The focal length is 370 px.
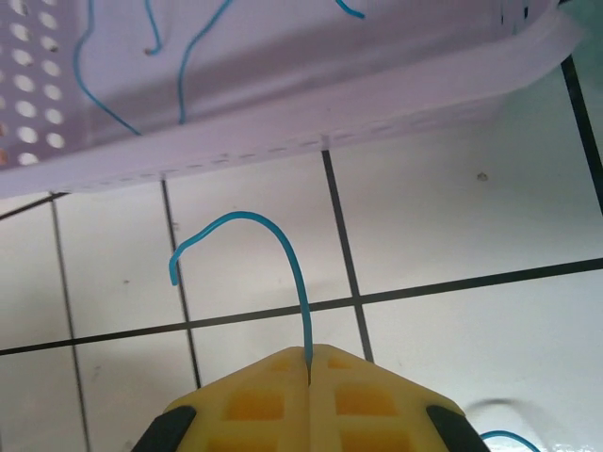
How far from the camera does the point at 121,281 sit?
0.230 m

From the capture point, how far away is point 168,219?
0.704ft

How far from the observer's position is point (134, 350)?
22.5 centimetres

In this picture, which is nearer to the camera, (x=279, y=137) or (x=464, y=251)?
(x=279, y=137)

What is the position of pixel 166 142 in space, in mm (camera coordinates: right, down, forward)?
(-40, -26, 110)

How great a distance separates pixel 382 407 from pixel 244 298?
13.2cm

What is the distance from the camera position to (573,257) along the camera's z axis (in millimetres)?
138

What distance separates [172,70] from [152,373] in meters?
0.177

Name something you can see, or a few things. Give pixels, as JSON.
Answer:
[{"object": "lilac basket", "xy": [283, 151]}, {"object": "blue cable", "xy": [280, 234]}]

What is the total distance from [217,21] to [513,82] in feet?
0.564

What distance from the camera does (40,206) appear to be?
261 millimetres

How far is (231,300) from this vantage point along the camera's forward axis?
19.8 centimetres

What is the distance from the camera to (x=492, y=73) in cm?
7.5

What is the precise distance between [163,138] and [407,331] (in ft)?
0.407

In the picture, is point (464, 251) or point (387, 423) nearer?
point (387, 423)

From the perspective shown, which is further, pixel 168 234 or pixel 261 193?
pixel 168 234

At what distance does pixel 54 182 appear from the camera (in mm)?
131

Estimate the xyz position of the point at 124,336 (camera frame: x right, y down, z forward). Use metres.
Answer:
(-0.109, 0.066, 0.229)
